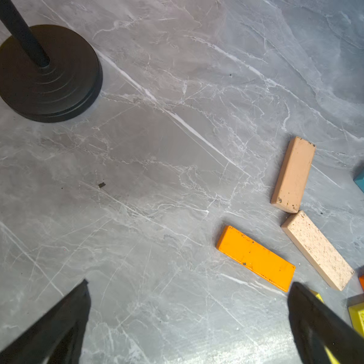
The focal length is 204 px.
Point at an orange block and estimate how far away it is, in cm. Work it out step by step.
Location: (255, 256)
Edge pixels: (249, 269), (264, 246)
Size in the image = √((264 - 249)² + (269 - 246)²) = 27 px
Actual size ≈ 2.8 cm
Depth = focal length · actual size / size in the image = 204 · 2.8 / 27 = 21.2 cm
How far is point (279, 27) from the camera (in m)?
0.31
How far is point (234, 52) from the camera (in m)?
0.29
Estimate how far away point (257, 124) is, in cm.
27.1
